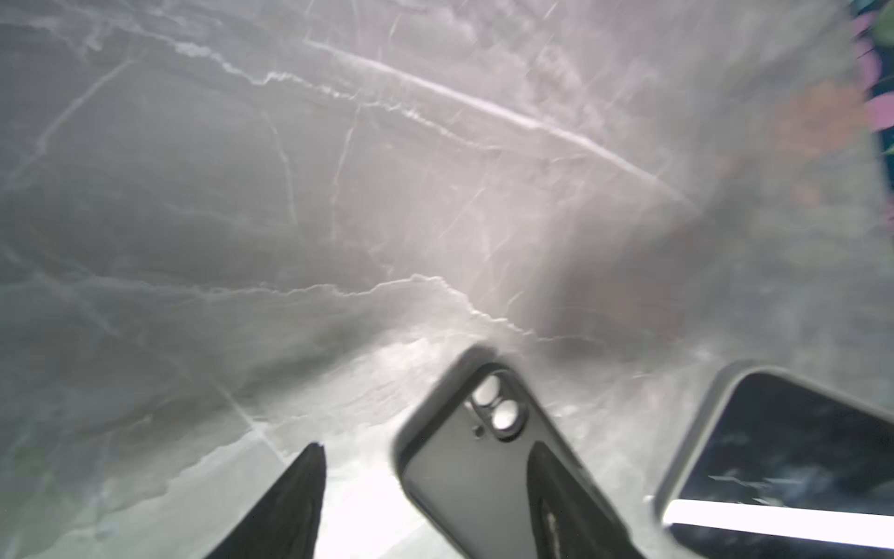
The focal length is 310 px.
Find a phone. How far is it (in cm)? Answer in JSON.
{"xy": [491, 474], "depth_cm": 16.4}
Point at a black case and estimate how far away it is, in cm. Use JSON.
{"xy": [463, 476], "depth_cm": 15.9}
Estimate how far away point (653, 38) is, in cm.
21.4
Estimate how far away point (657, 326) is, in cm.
21.1
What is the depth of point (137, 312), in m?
0.11
